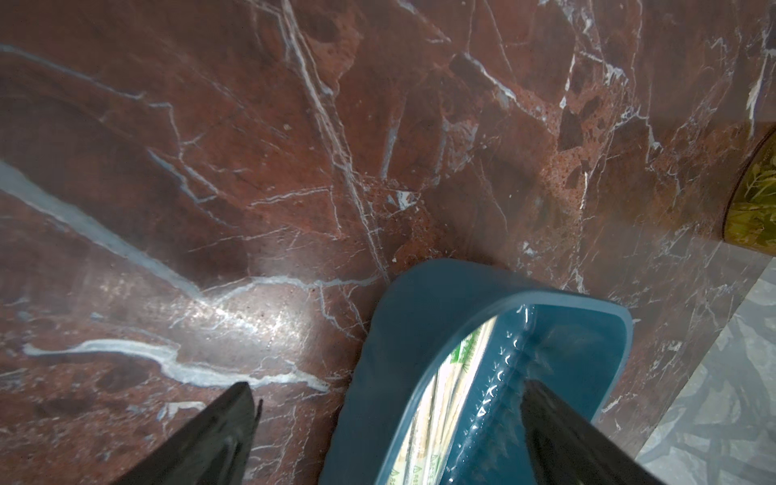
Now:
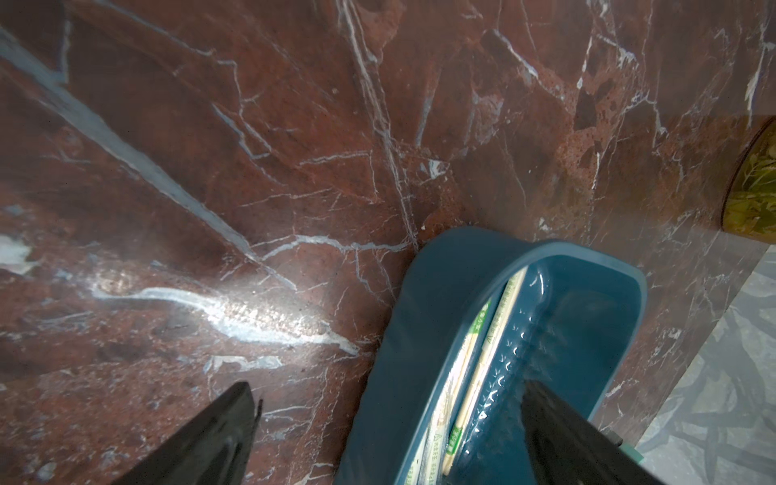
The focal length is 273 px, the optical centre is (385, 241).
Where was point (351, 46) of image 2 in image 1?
[302, 79]
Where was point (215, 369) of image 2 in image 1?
[170, 416]
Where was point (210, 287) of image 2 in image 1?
[159, 335]
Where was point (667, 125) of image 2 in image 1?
[661, 140]
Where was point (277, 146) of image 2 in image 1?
[224, 188]
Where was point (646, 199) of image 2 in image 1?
[640, 216]
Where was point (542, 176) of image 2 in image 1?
[524, 200]
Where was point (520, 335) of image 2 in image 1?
[506, 359]
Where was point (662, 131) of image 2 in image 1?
[656, 146]
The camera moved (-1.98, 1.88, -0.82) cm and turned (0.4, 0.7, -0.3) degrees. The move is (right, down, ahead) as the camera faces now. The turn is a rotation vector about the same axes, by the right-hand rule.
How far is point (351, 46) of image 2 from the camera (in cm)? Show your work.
In image 1: (302, 79)
Lens distortion: small, but non-square pixels can throw off triangulation
Depth by eye ≈ 11.8 cm
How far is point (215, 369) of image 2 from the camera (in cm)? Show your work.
In image 1: (170, 416)
Lens distortion: small, but non-square pixels can throw off triangulation
Depth by eye ≈ 13.7 cm
